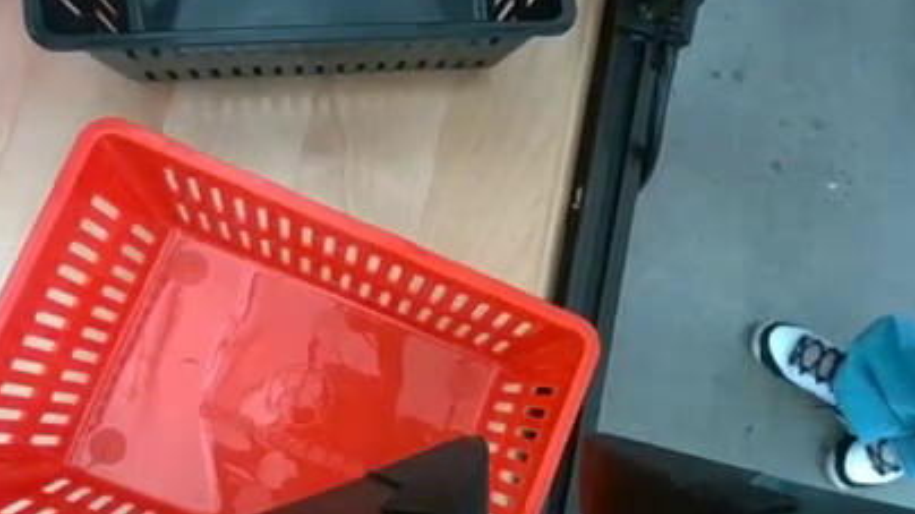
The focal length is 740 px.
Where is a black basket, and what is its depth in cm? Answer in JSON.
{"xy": [189, 5], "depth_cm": 26.3}
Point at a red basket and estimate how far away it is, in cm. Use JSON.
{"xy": [234, 349], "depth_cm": 25.5}
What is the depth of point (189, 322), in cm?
25.3
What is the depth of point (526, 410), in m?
0.239
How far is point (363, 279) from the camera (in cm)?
23.9
